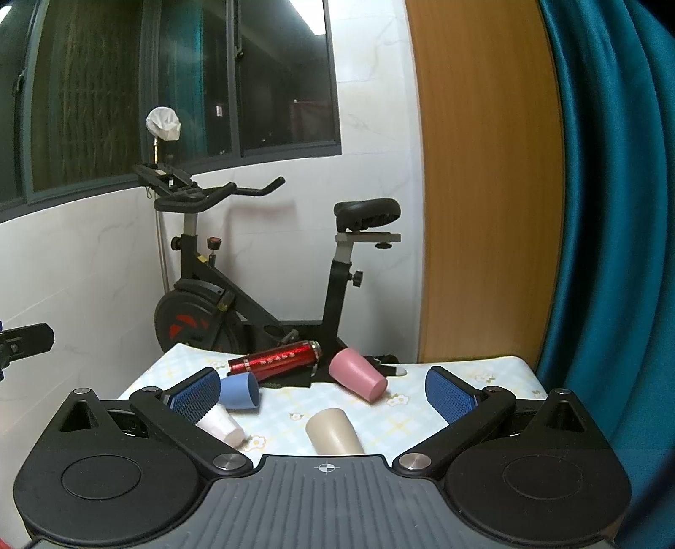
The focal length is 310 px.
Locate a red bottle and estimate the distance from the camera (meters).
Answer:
[277,358], 0.630 meters

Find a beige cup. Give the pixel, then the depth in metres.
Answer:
[333, 433], 0.425 metres

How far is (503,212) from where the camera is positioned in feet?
1.77

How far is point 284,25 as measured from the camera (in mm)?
1015

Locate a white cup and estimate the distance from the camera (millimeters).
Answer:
[220,427], 451 millimeters

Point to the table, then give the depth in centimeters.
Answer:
[485, 374], 59.6 centimeters

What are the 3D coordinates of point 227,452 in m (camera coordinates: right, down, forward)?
(-0.023, 0.034, 0.060)

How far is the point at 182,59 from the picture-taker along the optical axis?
1.19 meters

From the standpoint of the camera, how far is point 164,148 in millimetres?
1297

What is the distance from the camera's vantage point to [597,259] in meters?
0.46

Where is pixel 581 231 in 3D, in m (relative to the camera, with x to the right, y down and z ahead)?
(0.512, -0.128, 0.488)

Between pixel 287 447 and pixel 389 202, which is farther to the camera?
pixel 389 202

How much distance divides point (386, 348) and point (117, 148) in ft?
5.44

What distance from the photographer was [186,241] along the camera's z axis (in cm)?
105.4

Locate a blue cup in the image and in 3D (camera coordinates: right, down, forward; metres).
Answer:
(240, 390), at (-0.164, 0.171, 0.528)

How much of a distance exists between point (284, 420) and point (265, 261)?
890mm

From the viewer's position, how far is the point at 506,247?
56.5 cm

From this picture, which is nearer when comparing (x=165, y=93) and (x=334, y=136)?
(x=334, y=136)

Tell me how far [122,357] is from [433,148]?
132.5cm

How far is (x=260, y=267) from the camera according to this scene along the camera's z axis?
133.4 centimetres

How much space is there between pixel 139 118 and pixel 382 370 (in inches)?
63.73

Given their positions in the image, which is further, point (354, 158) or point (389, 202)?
point (354, 158)

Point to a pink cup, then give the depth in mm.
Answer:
(358, 378), 564 mm
